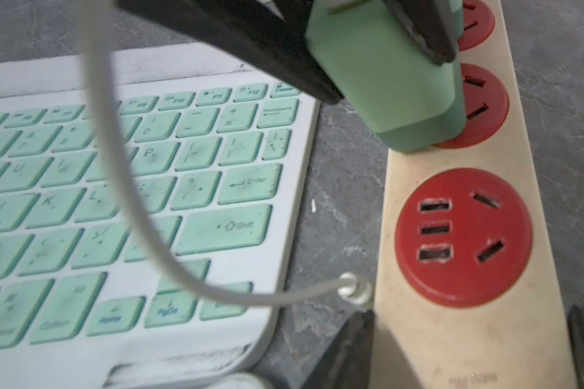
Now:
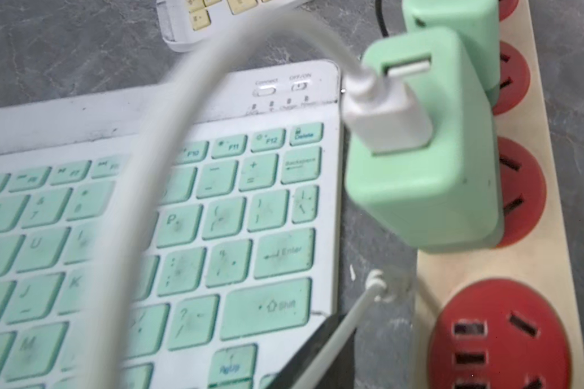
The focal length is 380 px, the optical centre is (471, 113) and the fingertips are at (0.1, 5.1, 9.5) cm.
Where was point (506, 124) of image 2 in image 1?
[472, 55]
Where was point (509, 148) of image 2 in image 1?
[474, 70]
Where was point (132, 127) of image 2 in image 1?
[126, 79]
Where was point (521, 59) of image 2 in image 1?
[486, 9]
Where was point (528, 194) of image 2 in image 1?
[492, 102]
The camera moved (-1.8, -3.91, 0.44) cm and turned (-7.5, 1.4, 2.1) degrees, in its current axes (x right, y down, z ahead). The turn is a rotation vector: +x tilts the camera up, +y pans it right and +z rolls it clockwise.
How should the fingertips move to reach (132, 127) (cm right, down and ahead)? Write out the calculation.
Same point in image 1: (126, 79)
Lens distortion: small
With the camera's turn undone = (126, 79) rotated by (7.5, -1.4, -2.1) degrees = (100, 40)
Parallax in y = 40 - 127 = -87 px
Pixels from centre = 40 - 113 = -73 px
Depth = (focal length · move down - pixels from centre · move ahead) / parallax = (380 · (-3.91) - (-73) · 0.44) / (-87) = (-1485.8 - (-32.12)) / (-87) = -1453.68 / (-87) = 16.7 cm
Right of the camera = (x - centre x) · depth / focal length = (132 - 471) · 16.7 / 380 = -14.9 cm
Down from the camera = (y - centre y) · depth / focal length = (127 - 113) · 16.7 / 380 = 0.6 cm
Offset = (right, down, depth) - fingertips = (-14.9, 0.6, 16.7) - (0.1, 5.1, 9.5) = (-15.0, -4.5, 7.2) cm
Would the fingertips close on that exact spot? no
